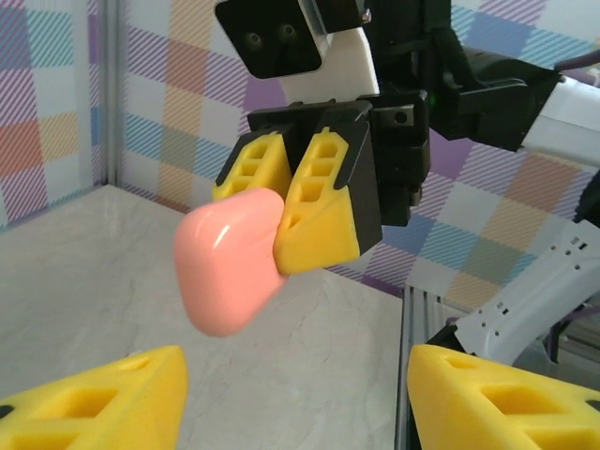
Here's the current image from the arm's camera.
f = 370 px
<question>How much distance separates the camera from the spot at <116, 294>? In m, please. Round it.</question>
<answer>Close to 0.58 m.</answer>
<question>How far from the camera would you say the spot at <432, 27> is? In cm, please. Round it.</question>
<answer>Estimated at 23 cm.</answer>
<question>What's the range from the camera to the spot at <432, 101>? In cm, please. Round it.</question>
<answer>About 25 cm from the camera.</answer>
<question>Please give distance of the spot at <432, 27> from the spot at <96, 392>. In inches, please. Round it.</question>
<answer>I get 10 in.</answer>
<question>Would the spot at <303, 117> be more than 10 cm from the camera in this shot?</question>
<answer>Yep</answer>
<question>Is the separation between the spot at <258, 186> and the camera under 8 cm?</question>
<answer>Nope</answer>
